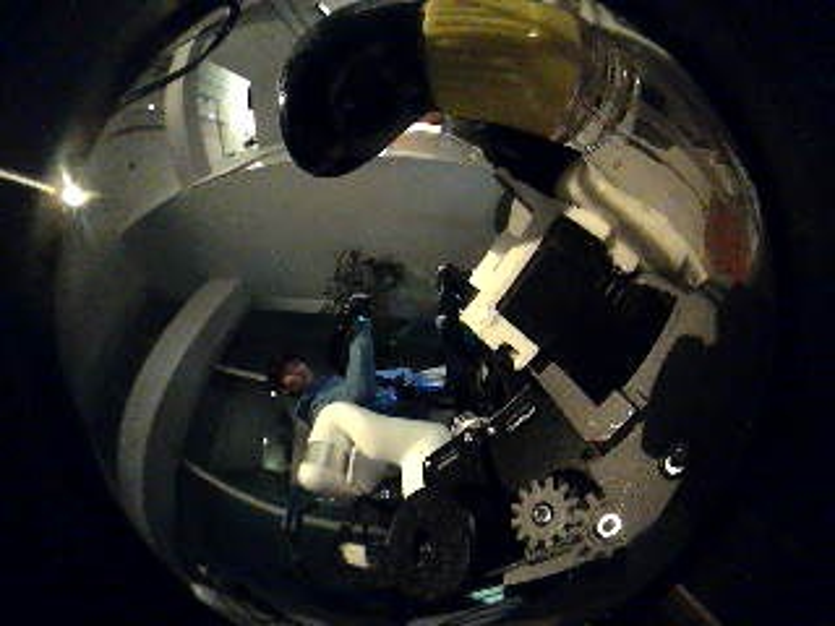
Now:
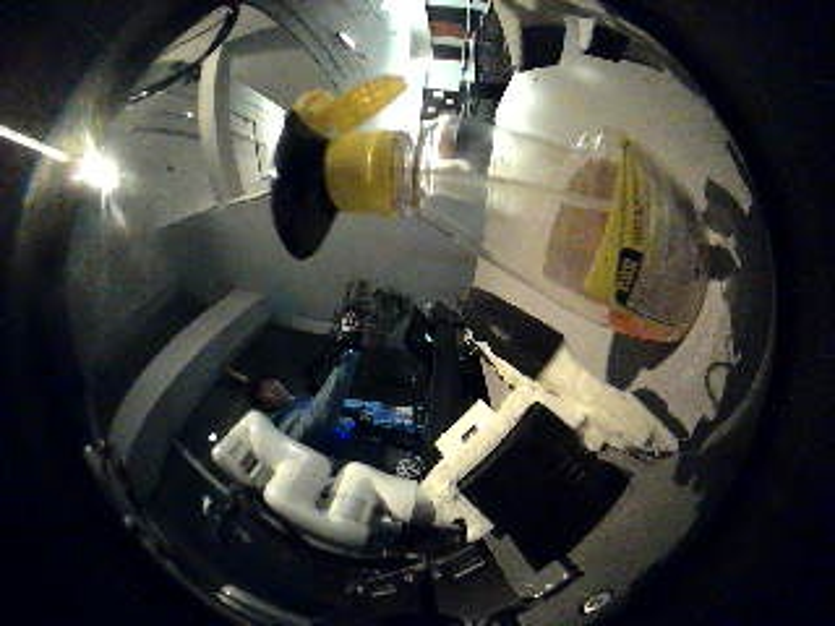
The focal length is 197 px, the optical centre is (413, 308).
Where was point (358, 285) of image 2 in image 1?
[349, 255]
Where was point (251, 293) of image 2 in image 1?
[229, 279]
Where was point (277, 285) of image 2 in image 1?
[256, 267]
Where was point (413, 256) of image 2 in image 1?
[406, 221]
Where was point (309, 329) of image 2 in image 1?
[294, 310]
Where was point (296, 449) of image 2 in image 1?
[418, 426]
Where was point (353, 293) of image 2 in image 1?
[343, 264]
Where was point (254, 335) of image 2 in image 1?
[237, 325]
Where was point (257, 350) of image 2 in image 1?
[243, 341]
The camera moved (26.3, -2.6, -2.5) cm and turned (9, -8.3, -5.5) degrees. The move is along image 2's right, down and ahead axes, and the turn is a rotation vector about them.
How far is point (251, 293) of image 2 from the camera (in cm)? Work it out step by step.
Same point in image 1: (229, 279)
Lens distortion: too large to triangulate
Depth ~ 254.4 cm
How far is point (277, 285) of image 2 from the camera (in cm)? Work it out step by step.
Same point in image 1: (256, 267)
Lens distortion: too large to triangulate
Depth ~ 239.2 cm
